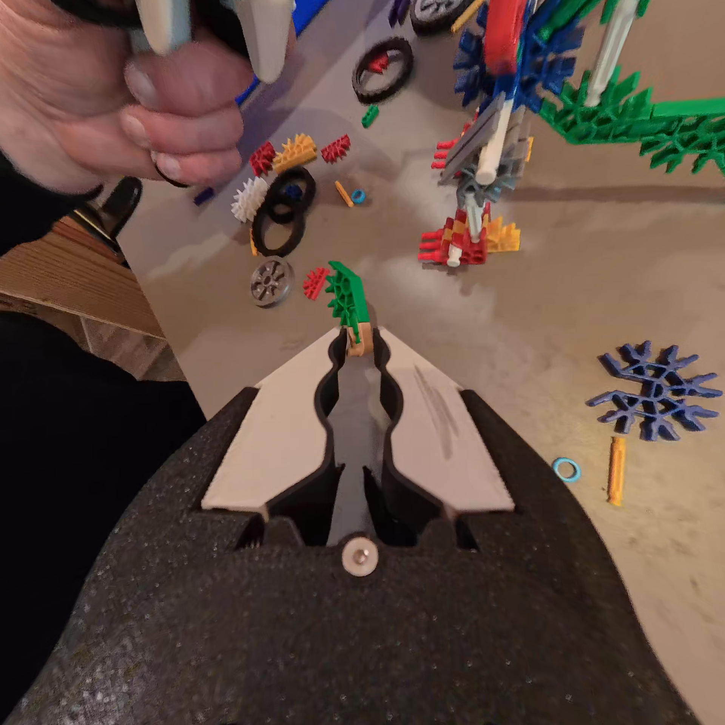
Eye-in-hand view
Query: please estimate depth for the spot at pixel (327, 211)
(Unit: centimeters)
Result: 21.7 cm
Query: please estimate depth for the spot at pixel (112, 467)
(Unit: centimeters)
Result: 20.2 cm
Query: please estimate depth for the spot at pixel (297, 287)
(Unit: centimeters)
Result: 21.3 cm
Query: please estimate depth for the spot at pixel (276, 419)
(Unit: centimeters)
Result: 8.3 cm
Query: please estimate depth for the spot at pixel (529, 237)
(Unit: centimeters)
Result: 15.3 cm
Query: please estimate depth for the spot at pixel (278, 224)
(Unit: centimeters)
Result: 23.6 cm
